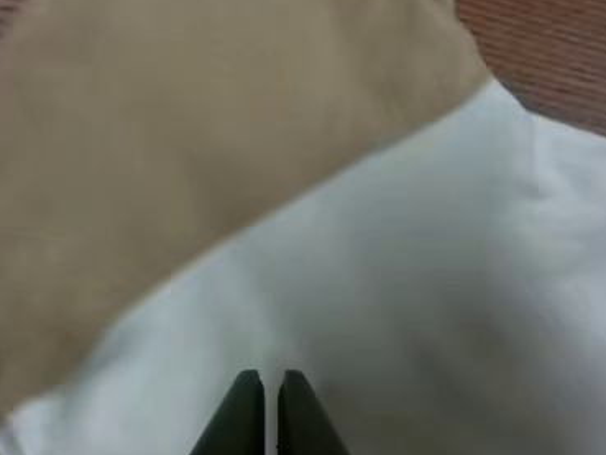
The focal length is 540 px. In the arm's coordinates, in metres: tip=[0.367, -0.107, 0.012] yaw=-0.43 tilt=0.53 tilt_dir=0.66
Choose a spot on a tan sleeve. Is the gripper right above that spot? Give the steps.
Tan sleeve: pixel (237, 43)
Spot straight below the gripper: (238, 351)
Gap right in the picture ≈ -0.002 m
Gap up in the picture ≈ 0.072 m
Picture right, in the arm's axes = (cos(yaw), sin(yaw)) = (cos(-0.43), sin(-0.43)) = (0.909, -0.417)
Picture up, in the arm's axes = (-sin(yaw), cos(yaw)) = (0.417, 0.909)
Move = gap right · picture right + gap up · picture up = -0.002 · (0.909, -0.417) + 0.072 · (0.417, 0.909) = (0.028, 0.066) m
New position = tip + move = (0.367, -0.107) + (0.028, 0.066) = (0.395, -0.041) m
Length of the move = √(0.028² + 0.066²) = 0.072 m
Lined up (within 0.02 m)? 0.072 ≥ 0.02, so no
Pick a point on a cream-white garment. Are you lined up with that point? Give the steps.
Cream-white garment: pixel (523, 289)
Spot straight below the gripper: (238, 351)
Gap right in the picture ≈ 0.079 m
Gap up in the picture ≈ 0.013 m
Picture right, in the arm's axes = (cos(yaw), sin(yaw)) = (cos(-0.43), sin(-0.43)) = (0.909, -0.417)
Picture up, in the arm's axes = (-sin(yaw), cos(yaw)) = (0.417, 0.909)
Move = gap right · picture right + gap up · picture up = 0.079 · (0.909, -0.417) + 0.013 · (0.417, 0.909) = (0.077, -0.021) m
New position = tip + move = (0.367, -0.107) + (0.077, -0.021) = (0.444, -0.128) m
Length of the move = √(0.077² + (-0.021)²) = 0.080 m
Lined up (within 0.02 m)? 0.080 ≥ 0.02, so no
